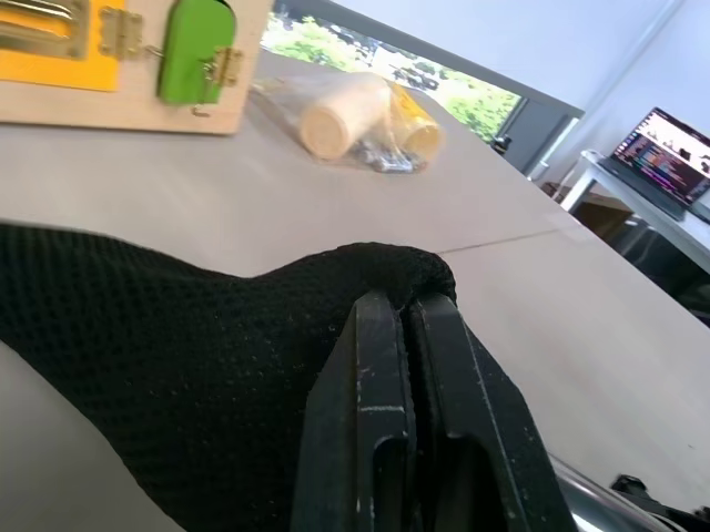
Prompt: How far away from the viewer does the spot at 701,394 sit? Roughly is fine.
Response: The z-distance from the camera to the spot at 701,394 is 0.39 m.

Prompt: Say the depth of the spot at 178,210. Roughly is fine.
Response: In camera coordinates, the spot at 178,210 has a depth of 0.28 m.

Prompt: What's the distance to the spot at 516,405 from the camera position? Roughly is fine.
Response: The estimated depth of the spot at 516,405 from the camera is 0.06 m.

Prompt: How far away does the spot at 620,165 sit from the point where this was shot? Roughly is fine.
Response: From the lens, the spot at 620,165 is about 1.38 m away.

